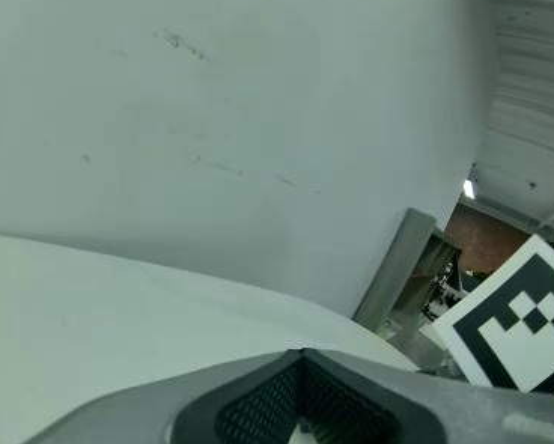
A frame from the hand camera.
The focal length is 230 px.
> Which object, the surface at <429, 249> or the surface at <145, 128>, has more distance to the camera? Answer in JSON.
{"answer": "surface at <429, 249>"}
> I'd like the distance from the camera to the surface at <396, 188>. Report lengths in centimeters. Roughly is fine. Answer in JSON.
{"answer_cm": 79}
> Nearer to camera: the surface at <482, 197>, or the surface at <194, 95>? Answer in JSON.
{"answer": "surface at <194, 95>"}
